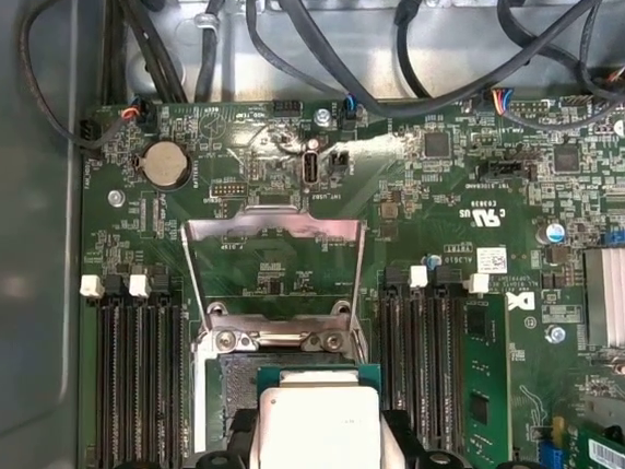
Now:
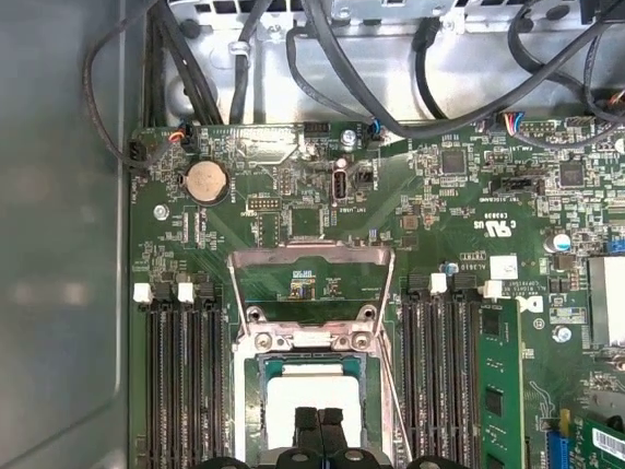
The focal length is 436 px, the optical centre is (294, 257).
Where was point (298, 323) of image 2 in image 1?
[264, 316]
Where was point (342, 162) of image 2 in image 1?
[314, 143]
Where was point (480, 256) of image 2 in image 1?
[466, 248]
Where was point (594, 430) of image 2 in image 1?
[591, 441]
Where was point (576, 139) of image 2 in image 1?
[571, 120]
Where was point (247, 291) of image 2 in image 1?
[209, 285]
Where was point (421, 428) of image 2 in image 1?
hidden
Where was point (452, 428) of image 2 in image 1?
[434, 437]
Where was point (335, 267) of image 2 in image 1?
[306, 256]
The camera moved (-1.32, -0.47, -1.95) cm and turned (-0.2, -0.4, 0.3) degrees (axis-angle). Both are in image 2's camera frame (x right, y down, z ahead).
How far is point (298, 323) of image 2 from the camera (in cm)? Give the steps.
Match in image 1: (264, 316)
Lens distortion: small
Corrected for the turn = (264, 316) rotated by (0.2, 0.4, -0.3) degrees = (267, 315)
Parallax in x = 267 - 298 = -31 px
Pixels from centre = 267 - 294 = -27 px
Depth = (focal length * move right - pixels from centre * move ahead) / parallax = (436 * (-1.32) - (-27) * (-1.95)) / (-31) = (-575.52 - 52.65) / (-31) = -628.17 / (-31) = 20.3 cm
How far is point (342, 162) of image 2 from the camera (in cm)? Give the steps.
Match in image 1: (314, 143)
Lens distortion: small
Corrected for the turn = (314, 143) rotated by (0.2, 0.4, -0.3) degrees = (316, 141)
Parallax in x = 316 - 342 = -26 px
Pixels from centre = 316 - 294 = 22 px
Depth = (focal length * move right - pixels from centre * move ahead) / parallax = (436 * (-1.32) - 22 * (-1.95)) / (-26) = (-575.52 - (-42.9)) / (-26) = -532.62 / (-26) = 20.5 cm
